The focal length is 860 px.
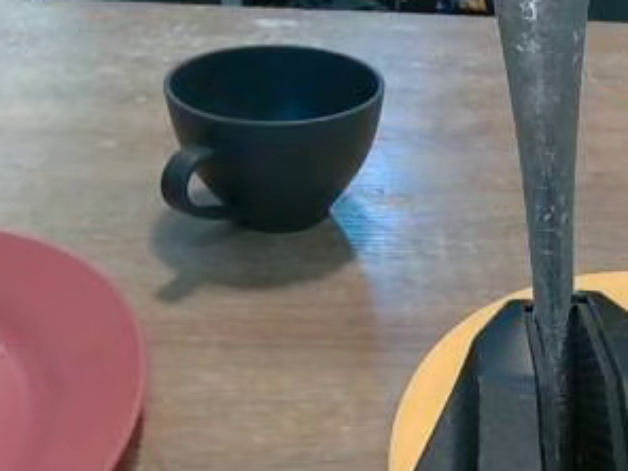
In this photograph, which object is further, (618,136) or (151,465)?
(618,136)

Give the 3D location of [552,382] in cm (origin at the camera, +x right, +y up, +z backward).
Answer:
(2.5, -1.6, -8.9)

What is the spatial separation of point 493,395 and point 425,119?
428 millimetres

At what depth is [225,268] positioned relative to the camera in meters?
0.361

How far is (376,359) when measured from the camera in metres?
0.311

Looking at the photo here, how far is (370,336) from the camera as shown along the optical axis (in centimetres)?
32.3

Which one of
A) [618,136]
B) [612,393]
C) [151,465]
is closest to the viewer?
[612,393]

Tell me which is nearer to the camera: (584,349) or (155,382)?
(584,349)

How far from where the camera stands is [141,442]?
10.61 inches

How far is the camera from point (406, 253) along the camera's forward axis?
1.224 ft

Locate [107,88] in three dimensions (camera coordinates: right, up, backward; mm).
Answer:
(-120, 88, -533)

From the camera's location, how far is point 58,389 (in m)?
0.289

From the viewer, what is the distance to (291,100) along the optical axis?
1.356 feet

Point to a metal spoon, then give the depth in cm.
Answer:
(539, 32), 10.9 cm

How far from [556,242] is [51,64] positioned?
0.512m

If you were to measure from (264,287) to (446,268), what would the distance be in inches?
3.03

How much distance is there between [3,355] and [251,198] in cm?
11.0

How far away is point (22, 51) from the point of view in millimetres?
582
